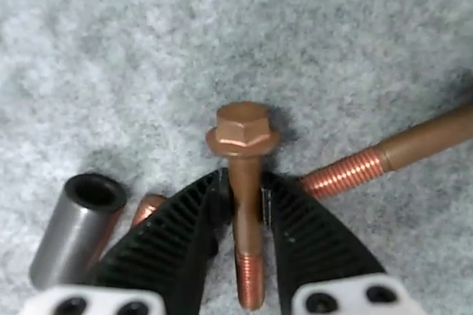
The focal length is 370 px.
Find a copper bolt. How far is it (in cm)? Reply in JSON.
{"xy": [244, 213], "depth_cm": 10.9}
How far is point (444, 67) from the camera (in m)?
0.105
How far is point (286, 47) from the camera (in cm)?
10.2
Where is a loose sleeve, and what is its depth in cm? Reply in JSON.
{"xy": [78, 227], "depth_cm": 10.6}
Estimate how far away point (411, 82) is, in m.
0.106
